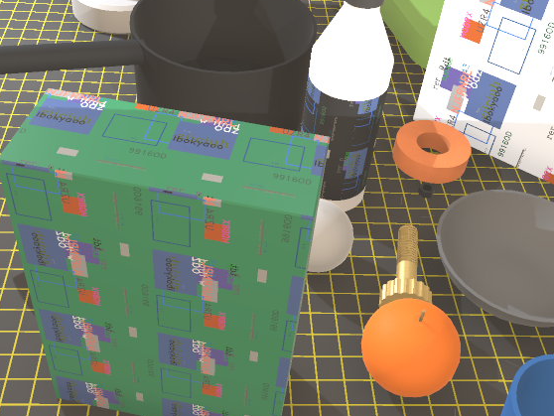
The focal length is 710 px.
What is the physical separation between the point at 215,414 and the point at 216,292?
122 millimetres

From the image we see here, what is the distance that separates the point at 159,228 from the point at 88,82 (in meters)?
0.430

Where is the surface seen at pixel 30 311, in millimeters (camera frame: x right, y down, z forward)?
(-180, 75, 517)

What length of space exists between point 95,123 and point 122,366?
0.159m

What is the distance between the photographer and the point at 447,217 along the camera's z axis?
572 millimetres

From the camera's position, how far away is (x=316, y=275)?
22.19 inches

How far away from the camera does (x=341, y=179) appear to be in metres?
0.587

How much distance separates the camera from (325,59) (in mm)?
522

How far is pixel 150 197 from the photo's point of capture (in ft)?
1.057

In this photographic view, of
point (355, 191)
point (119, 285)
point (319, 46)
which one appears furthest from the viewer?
point (355, 191)

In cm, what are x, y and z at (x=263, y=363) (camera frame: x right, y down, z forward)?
(-0.8, 8.7, 39.9)

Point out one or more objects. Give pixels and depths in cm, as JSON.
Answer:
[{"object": "pot", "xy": [196, 39], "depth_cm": 74.2}, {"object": "bolt", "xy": [405, 271], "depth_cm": 53.9}, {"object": "bowl", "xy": [516, 256], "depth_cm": 59.0}]

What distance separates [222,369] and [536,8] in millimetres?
393

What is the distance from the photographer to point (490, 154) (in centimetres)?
68.7

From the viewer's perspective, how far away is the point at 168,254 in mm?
348

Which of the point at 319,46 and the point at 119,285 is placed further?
the point at 319,46

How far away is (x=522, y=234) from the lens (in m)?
0.599
